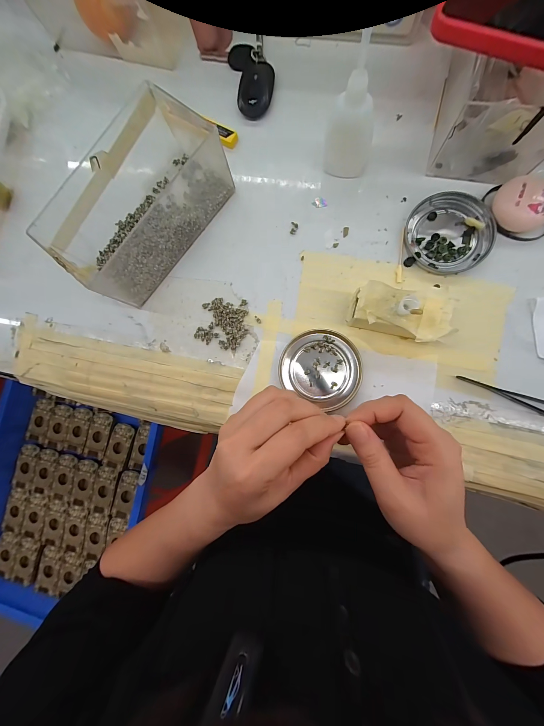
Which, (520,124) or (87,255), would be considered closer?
(520,124)

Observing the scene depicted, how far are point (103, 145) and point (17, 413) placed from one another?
612mm

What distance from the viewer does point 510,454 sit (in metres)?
0.23

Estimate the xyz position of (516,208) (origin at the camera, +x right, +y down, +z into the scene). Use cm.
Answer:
(21.7, -13.7, 23.1)

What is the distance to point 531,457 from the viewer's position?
0.748 feet

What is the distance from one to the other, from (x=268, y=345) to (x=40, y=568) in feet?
2.50

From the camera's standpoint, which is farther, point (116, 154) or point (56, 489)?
point (56, 489)

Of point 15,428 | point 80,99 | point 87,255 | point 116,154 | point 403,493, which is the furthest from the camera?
point 15,428

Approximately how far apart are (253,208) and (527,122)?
234 millimetres

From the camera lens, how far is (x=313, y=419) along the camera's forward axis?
172mm

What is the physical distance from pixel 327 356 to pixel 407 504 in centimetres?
13.9

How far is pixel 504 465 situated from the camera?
0.23 metres

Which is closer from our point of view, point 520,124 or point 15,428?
point 520,124

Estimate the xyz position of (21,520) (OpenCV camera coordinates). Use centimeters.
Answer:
(-56.2, 35.2, 58.0)

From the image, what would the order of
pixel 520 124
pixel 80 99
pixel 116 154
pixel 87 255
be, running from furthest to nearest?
pixel 80 99, pixel 87 255, pixel 116 154, pixel 520 124

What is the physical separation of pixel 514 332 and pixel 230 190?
0.32 metres

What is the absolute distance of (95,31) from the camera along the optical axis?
30.6 cm

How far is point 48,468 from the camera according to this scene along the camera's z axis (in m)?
0.59

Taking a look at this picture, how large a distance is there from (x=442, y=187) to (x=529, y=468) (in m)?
0.28

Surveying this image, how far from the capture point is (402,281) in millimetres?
258

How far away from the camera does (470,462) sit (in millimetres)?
238

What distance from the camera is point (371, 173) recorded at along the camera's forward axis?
0.27 m

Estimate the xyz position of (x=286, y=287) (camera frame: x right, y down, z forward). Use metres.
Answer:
(0.015, -0.080, 0.275)
